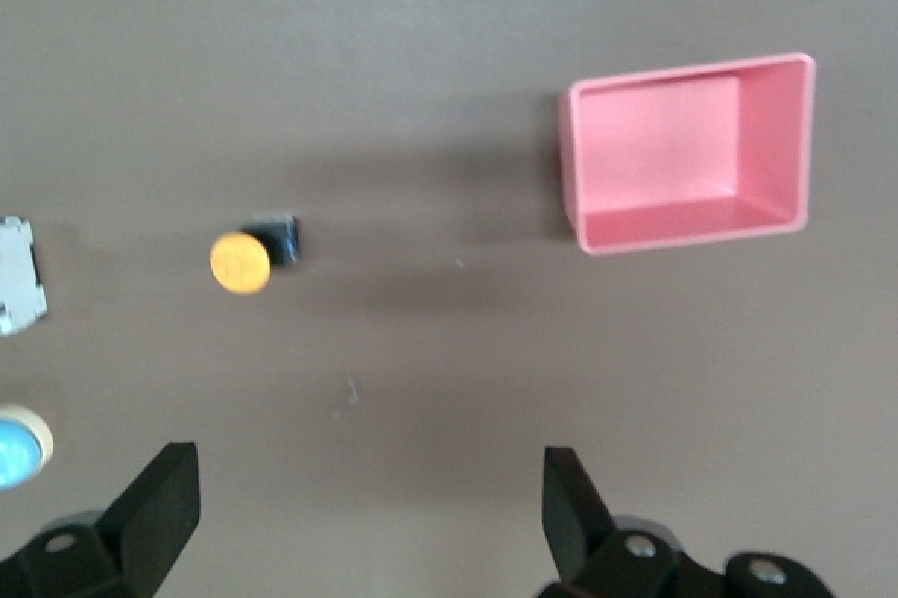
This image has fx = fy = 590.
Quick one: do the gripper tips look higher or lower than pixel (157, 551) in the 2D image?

higher

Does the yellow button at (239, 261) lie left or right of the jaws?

left

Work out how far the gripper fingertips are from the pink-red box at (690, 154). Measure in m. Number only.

0.364

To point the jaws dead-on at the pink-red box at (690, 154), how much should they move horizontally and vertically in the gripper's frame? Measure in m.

right 0.215, up 0.097

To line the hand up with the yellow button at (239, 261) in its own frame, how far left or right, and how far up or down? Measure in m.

left 0.100, up 0.026

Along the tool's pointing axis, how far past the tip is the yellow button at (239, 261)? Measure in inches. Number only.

8.6

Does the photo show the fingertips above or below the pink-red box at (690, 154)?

below

